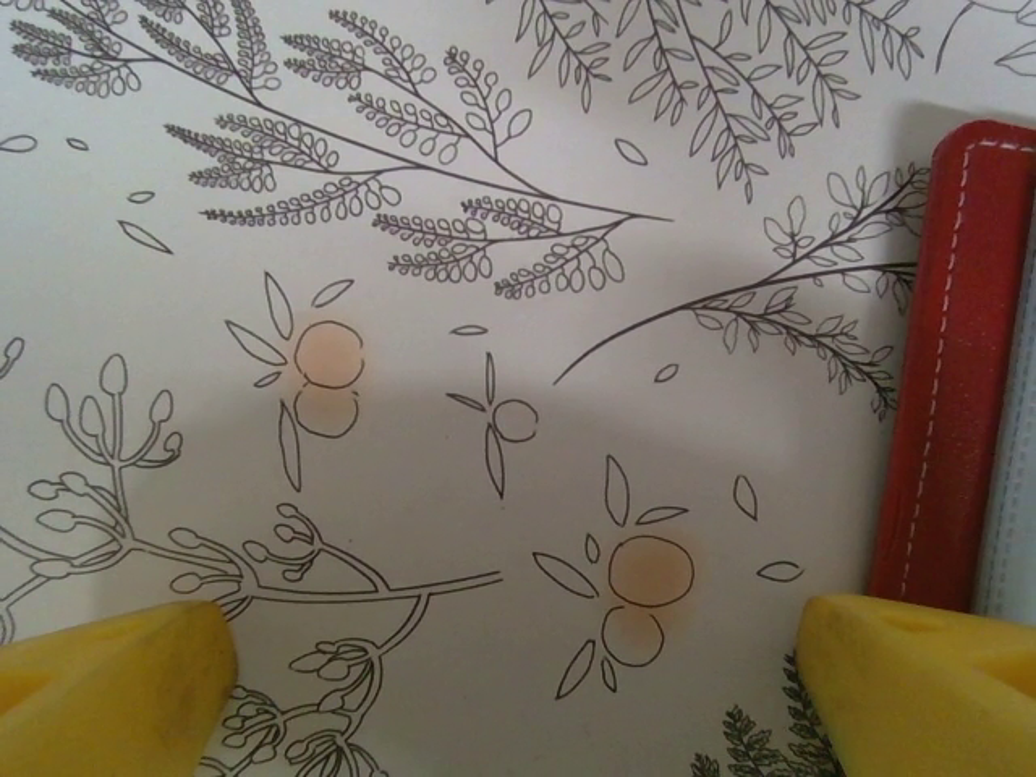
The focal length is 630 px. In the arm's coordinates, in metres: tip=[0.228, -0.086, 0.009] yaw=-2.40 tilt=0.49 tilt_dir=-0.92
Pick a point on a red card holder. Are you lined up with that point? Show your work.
Red card holder: at (983, 165)
Where the gripper would land: (535, 619)
Gap right in the image ≈ 0.064 m
Gap up in the image ≈ 0.064 m
Image right, in the arm's axes = (cos(yaw), sin(yaw)) = (cos(-2.40), sin(-2.40)) = (-0.737, -0.675)
Image up, in the arm's axes = (-sin(yaw), cos(yaw)) = (0.675, -0.737)
Move = gap right × image right + gap up × image up = 0.064 × (-0.737, -0.675) + 0.064 × (0.675, -0.737) = (-0.004, -0.090) m
Goal = tip + move = (0.228, -0.086) + (-0.004, -0.090) = (0.224, -0.176) m
Distance to move = √((-0.004)² + (-0.090)²) = 0.090 m
Lined up (within 0.02 m)? 0.090 ≥ 0.02, so no
